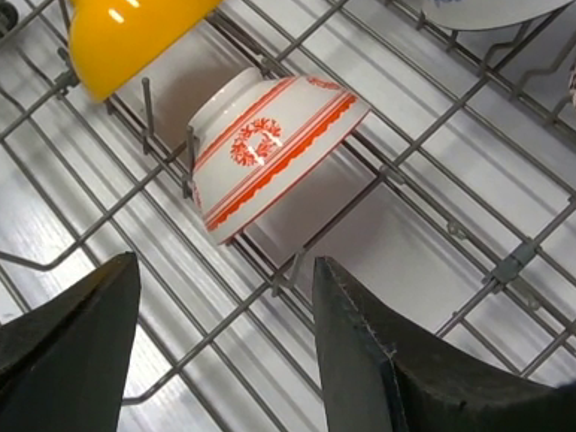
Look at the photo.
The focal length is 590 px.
The span of the red-and-white bowl at (x=266, y=132) from edge to edge is 8.8 cm.
Of the red-and-white bowl at (x=266, y=132) and the yellow bowl at (x=139, y=0), the one with the larger depth is the yellow bowl.
Between the dish rack at (x=545, y=251) and the yellow bowl at (x=139, y=0), the distance is 28.3 cm.
Relative to the camera, the dish rack sits at a depth of 35.7 cm.
